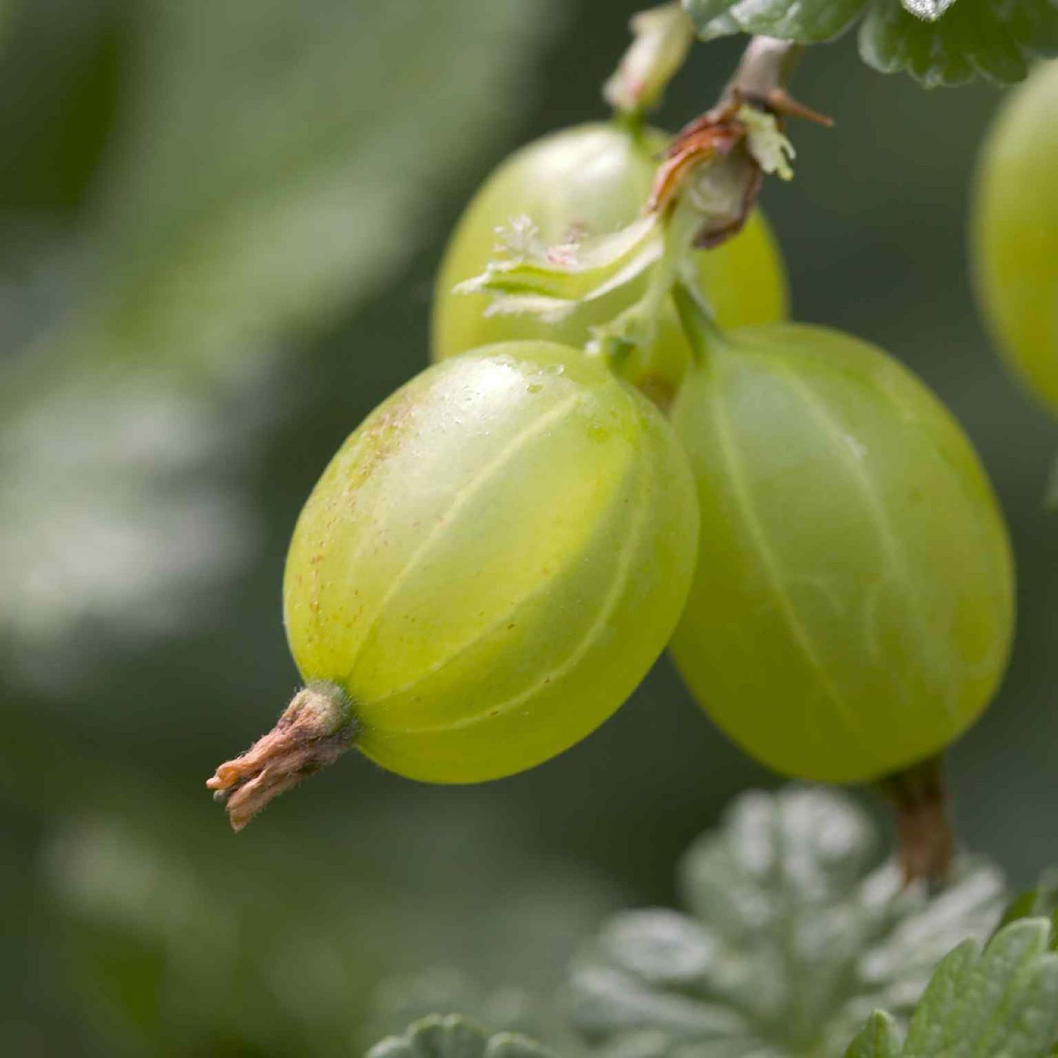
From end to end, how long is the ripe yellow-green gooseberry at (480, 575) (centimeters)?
2.4 cm

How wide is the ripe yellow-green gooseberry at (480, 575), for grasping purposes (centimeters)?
1.5 cm

